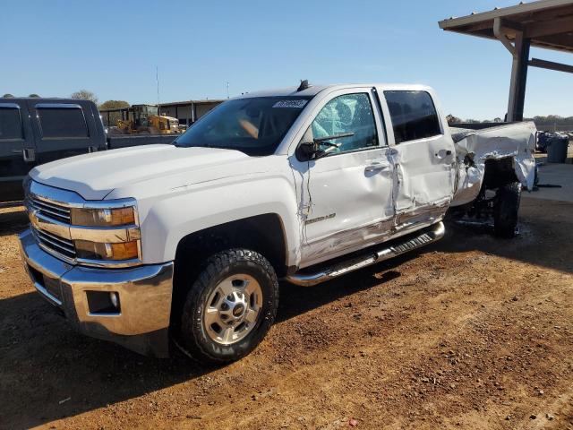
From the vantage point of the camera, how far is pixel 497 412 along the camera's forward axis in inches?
107

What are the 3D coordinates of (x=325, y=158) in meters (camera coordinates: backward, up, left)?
(-3.70, 0.46, -0.32)

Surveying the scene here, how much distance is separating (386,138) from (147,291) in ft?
8.67

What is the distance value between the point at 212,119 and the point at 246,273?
1.89 metres

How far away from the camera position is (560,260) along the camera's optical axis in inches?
219

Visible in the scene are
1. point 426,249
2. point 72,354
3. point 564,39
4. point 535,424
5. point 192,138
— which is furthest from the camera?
point 564,39

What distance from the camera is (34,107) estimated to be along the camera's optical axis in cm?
729

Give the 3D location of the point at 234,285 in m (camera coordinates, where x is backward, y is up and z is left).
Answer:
(-3.26, -0.50, 0.37)

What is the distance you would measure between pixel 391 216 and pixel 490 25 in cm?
1163

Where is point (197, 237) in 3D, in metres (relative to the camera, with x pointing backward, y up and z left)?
(-3.15, -0.16, 0.62)

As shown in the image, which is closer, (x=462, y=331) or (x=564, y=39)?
(x=462, y=331)

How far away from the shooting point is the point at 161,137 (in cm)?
883

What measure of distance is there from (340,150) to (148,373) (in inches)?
90.6

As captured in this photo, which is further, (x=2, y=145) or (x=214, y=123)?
(x=2, y=145)

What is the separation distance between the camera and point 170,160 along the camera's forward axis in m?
3.23

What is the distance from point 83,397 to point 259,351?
124 cm

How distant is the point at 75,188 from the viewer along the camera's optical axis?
286 centimetres

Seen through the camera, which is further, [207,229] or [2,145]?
[2,145]

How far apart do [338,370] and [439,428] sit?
81cm

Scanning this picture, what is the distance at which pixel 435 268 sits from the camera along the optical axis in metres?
5.36

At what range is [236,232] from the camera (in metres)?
3.43

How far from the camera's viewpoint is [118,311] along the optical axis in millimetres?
2754

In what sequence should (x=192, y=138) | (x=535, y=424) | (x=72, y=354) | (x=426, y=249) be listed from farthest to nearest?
(x=426, y=249), (x=192, y=138), (x=72, y=354), (x=535, y=424)
